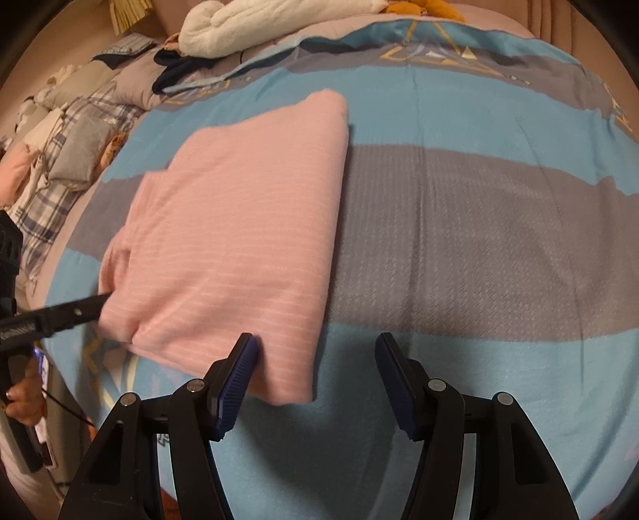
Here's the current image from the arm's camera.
- From where this photo was taken, how far away is pixel column 357, row 148? Roughly is fine.
- 194 mm
- I'd like the distance from the camera to pixel column 305, row 120. Roughly is fine.
- 169 mm
- Where along the depth axis is pixel column 107, row 242, counting from the camera? Roughly is fine.
- 251 mm
- Is pixel column 441, row 92 or is pixel column 407, row 181 the farther one from the camera?
- pixel column 441, row 92
- What is the depth value of pixel column 154, row 250? Roughly is fine.
- 149 mm
